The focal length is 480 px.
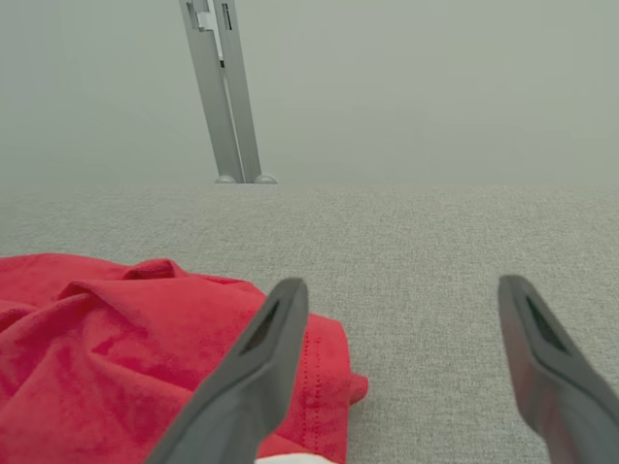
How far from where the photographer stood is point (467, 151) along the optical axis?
2.538 ft

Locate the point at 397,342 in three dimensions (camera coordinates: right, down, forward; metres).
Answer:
(0.049, 0.062, 0.263)

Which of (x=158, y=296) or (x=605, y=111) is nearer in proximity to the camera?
(x=158, y=296)

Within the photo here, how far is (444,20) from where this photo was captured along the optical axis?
0.685 meters

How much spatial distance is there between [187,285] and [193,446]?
16.1 cm

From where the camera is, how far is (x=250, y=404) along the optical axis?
3.13 inches

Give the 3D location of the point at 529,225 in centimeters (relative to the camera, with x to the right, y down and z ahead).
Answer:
(17.6, -0.5, 36.6)

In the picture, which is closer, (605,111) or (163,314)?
(163,314)

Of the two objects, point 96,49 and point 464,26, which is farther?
point 96,49

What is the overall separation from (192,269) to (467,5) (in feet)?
1.852

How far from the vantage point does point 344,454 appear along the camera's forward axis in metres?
0.194

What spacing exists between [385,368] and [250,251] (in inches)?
5.88

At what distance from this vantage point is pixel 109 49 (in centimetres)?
79.1

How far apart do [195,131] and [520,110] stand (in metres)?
0.525

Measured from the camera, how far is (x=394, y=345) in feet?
0.858

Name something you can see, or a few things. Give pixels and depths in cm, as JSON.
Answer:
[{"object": "garment", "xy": [5, 390], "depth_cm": 21.6}]

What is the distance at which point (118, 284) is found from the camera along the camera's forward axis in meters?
0.227

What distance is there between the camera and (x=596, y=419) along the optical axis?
6.4 centimetres
